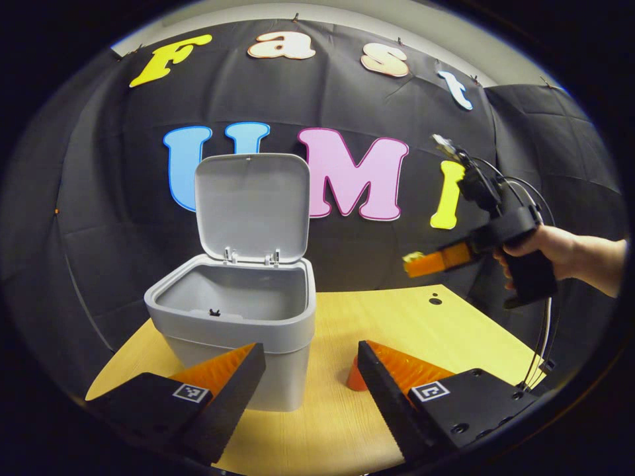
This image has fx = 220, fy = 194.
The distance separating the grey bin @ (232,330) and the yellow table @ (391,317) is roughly 22.5 inches.
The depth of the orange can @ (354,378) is 12.4 inches.
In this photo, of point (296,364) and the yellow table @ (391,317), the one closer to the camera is point (296,364).
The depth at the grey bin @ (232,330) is 6.8 inches.
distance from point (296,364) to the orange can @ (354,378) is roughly 7.9 inches
